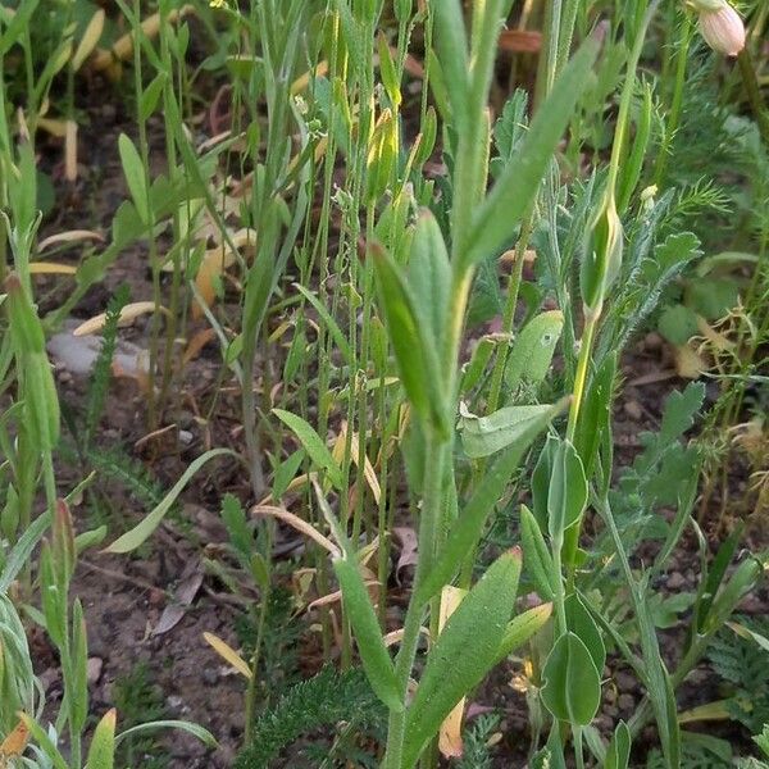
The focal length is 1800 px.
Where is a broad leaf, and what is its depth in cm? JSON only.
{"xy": [572, 682], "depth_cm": 45.1}
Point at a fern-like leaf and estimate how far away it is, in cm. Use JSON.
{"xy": [310, 714], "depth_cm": 51.3}
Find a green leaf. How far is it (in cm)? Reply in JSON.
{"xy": [528, 159], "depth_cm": 36.5}
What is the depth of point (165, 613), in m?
0.633
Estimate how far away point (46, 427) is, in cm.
42.7
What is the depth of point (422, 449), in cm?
39.2
